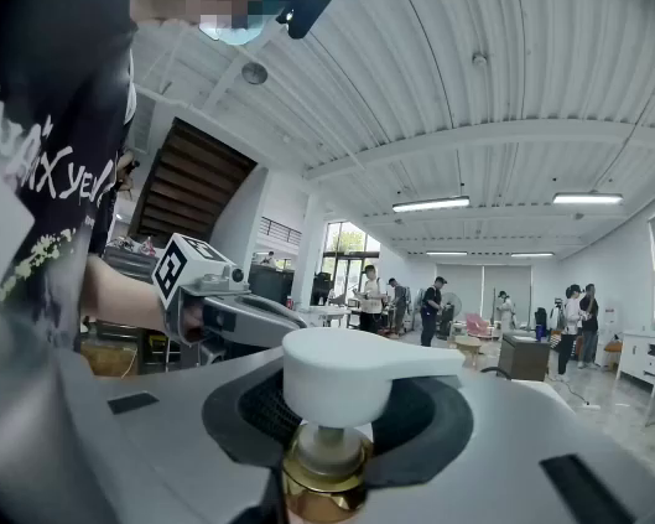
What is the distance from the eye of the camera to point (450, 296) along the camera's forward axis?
464.8cm

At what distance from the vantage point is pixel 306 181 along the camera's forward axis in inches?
106.30

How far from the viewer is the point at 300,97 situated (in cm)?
147.1

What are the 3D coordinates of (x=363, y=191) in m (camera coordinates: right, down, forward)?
(0.625, -1.247, 3.117)

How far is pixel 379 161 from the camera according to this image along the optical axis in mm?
1986

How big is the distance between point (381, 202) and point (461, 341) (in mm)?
3011

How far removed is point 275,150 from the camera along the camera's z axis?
2185 mm

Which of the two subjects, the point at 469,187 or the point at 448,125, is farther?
the point at 469,187

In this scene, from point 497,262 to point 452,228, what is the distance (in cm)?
210.8

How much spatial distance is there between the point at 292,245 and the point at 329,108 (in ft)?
20.87

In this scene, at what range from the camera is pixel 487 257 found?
4.33 meters

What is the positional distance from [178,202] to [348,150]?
2.82 metres

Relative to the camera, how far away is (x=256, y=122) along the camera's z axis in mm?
1845

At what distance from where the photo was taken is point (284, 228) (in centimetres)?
751.0

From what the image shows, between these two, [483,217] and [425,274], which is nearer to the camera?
[483,217]

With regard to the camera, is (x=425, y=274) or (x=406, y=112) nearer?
(x=406, y=112)

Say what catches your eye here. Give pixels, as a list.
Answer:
- bottle [358,379]

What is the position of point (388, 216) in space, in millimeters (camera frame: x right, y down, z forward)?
(1313, -997, 3847)
